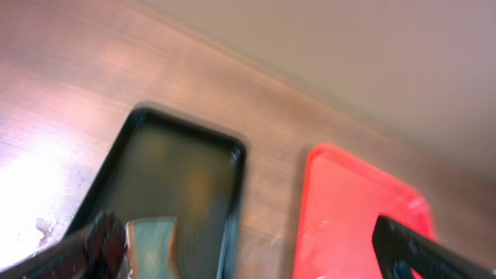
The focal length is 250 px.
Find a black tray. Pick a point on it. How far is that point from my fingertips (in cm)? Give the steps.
Where the fingertips would meet: at (245, 228), depth: about 9.5 cm
Black tray: at (171, 171), depth: about 36.6 cm
Forward = object depth - fingertip depth = 36.6 - 9.5 = 27.1 cm
Right of the fingertips: about -11.0 cm
Down from the fingertips: about 1.3 cm
Distance = sqrt(forward^2 + right^2 + down^2) = sqrt(27.1^2 + (-11.0)^2 + 1.3^2) = 29.3 cm
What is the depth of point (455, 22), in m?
0.45
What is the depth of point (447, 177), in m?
0.64
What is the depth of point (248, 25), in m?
0.53
